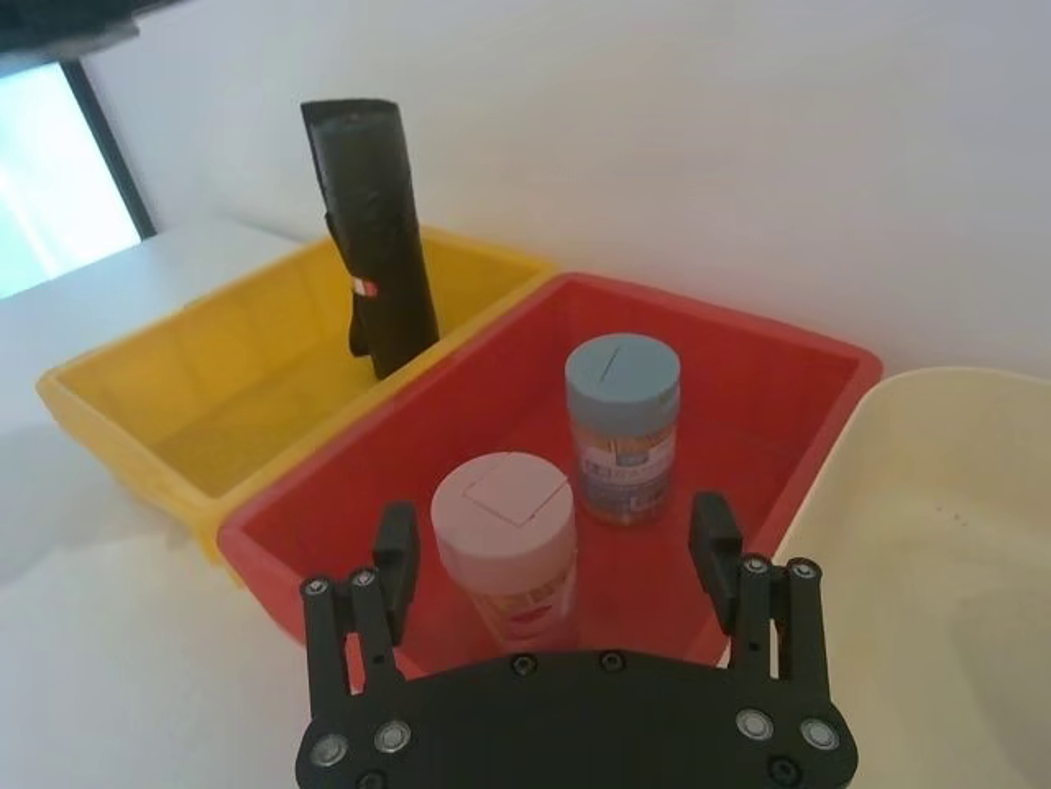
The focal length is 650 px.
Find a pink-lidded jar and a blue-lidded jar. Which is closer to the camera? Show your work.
Pink-lidded jar: at (501, 510), depth ≈ 21.8 cm
Blue-lidded jar: at (621, 377), depth ≈ 27.2 cm
Compare the depths: 21.8 < 27.2
Closer to the camera: pink-lidded jar
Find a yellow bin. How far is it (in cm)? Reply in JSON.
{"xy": [206, 403], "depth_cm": 41.3}
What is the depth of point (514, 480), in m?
0.227
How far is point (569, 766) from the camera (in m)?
0.098
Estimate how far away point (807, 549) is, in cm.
23.1
